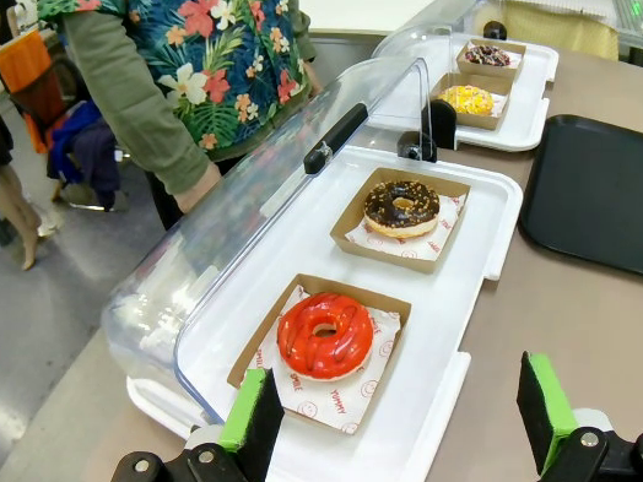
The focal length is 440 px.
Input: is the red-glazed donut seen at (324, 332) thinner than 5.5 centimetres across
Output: No.
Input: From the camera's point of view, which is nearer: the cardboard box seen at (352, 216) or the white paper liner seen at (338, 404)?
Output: The white paper liner is nearer.
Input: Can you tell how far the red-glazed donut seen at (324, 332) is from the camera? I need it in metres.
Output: Approximately 0.430 metres.
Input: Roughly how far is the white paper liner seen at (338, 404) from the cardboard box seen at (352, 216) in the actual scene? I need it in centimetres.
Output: Somewhere around 23.7 centimetres.
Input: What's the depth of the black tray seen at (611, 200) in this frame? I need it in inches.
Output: Somewhere near 22.1 inches.
